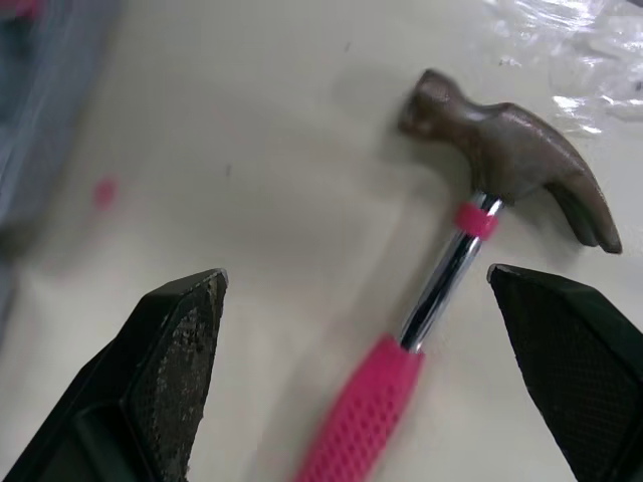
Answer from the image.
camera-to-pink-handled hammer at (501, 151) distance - 11.1cm
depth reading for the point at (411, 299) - 12.5cm
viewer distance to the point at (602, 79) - 11.5cm
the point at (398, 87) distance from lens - 11.6cm
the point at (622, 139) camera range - 11.6cm
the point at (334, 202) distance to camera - 12.3cm
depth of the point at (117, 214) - 12.3cm
